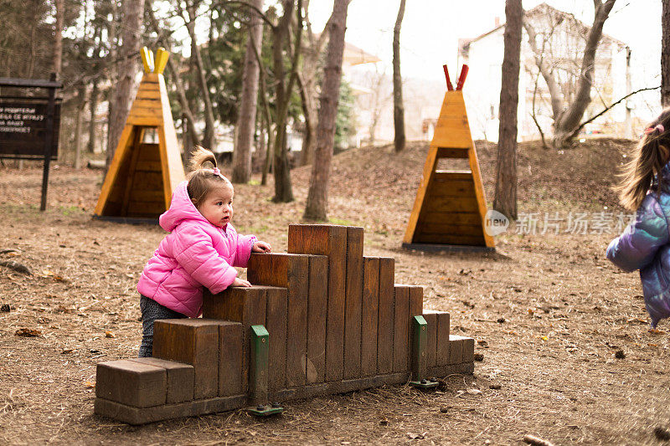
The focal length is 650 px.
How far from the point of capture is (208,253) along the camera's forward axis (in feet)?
11.0

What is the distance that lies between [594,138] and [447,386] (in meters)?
20.3

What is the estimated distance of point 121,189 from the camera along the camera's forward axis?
11391mm

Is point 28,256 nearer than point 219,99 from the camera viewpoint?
Yes

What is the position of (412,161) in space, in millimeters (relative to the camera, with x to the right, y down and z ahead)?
(2602, -2054, 21719)

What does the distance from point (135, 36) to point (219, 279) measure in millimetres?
11676

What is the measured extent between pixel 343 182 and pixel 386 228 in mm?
7403

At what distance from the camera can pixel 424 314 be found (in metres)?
4.34

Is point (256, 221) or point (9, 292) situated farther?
point (256, 221)

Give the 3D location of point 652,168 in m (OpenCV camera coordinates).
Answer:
(1.70, -0.29, 3.46)

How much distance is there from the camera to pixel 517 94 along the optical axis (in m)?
13.3

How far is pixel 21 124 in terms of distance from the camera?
12227 mm

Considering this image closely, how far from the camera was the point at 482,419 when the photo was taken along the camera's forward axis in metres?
3.54

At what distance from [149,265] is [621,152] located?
20.3 metres

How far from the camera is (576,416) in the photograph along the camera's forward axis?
11.9ft

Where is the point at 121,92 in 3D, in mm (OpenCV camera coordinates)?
(-4603, -2821, 13961)

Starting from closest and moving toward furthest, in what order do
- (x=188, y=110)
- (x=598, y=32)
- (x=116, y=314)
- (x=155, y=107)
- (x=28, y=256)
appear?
(x=116, y=314) < (x=28, y=256) < (x=155, y=107) < (x=598, y=32) < (x=188, y=110)

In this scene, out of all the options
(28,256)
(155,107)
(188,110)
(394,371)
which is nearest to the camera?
(394,371)

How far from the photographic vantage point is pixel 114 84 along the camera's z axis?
28.8 m

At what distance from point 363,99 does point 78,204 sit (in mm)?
45952

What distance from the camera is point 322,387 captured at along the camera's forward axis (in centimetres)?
369

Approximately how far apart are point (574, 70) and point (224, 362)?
63.4 ft
